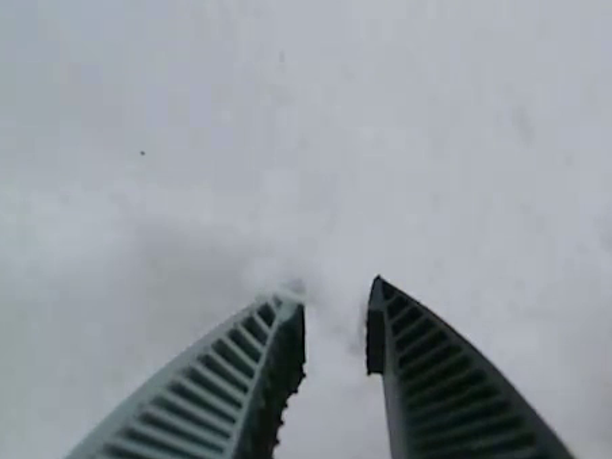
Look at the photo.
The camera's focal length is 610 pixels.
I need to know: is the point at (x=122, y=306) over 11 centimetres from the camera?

Yes.

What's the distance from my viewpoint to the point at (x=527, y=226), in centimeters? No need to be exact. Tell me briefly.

16 centimetres or so.

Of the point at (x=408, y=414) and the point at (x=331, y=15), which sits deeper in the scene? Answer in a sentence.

The more distant is the point at (x=331, y=15).

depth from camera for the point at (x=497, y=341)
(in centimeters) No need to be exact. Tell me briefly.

Maybe 17 centimetres.

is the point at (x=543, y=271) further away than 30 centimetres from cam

No.

